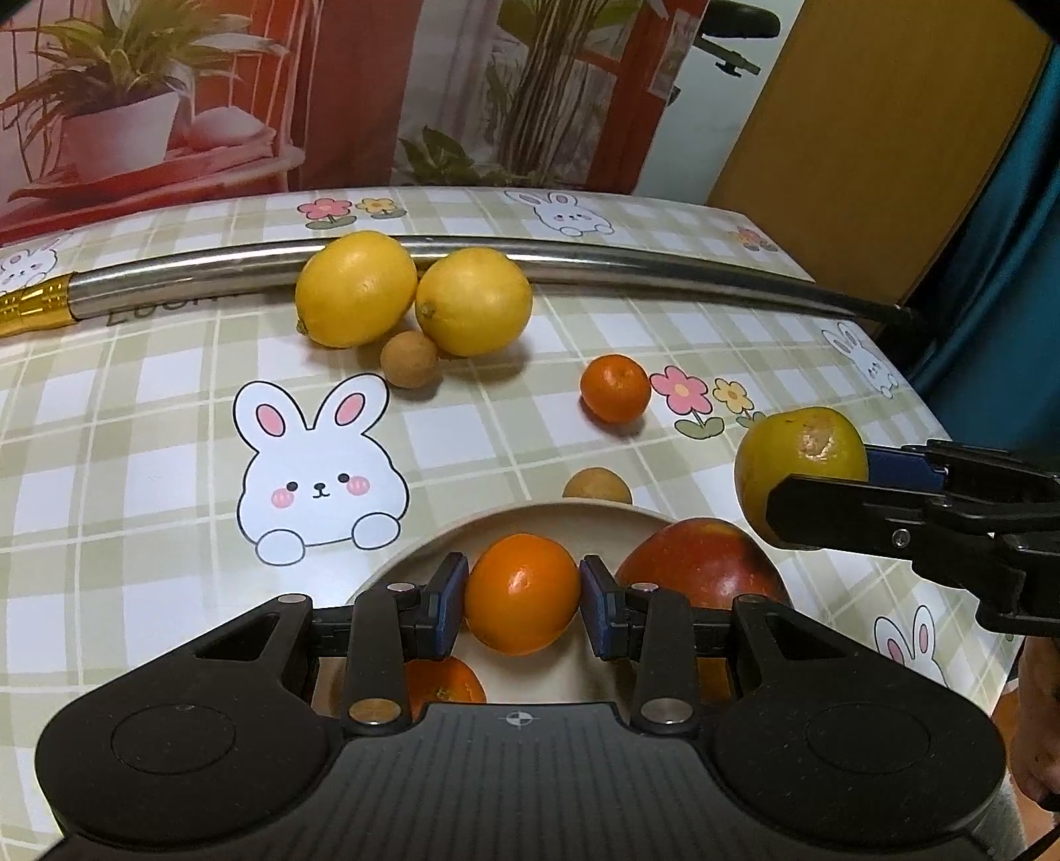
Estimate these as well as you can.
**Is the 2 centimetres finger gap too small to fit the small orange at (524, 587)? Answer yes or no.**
yes

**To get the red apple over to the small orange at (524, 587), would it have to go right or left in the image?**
left

